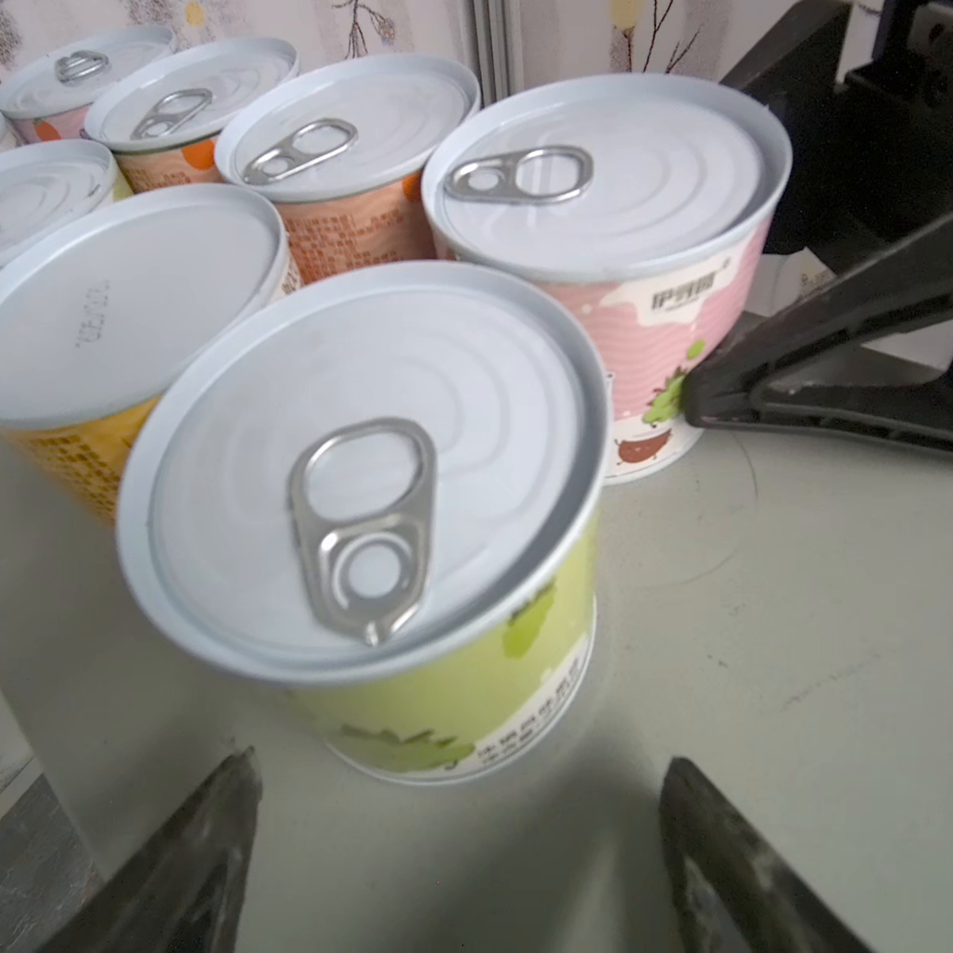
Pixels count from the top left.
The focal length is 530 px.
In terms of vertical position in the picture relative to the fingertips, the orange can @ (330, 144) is further up.
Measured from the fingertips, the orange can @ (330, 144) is 147 millimeters away.
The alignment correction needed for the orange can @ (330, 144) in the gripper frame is 32 millimeters left and 97 millimeters up.
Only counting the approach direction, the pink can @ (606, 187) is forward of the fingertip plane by 65 millimeters.
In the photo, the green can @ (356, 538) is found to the left of the gripper.
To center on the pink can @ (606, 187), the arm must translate right.
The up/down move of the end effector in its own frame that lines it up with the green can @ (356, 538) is 48 millimeters up.
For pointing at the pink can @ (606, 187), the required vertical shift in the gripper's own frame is up.
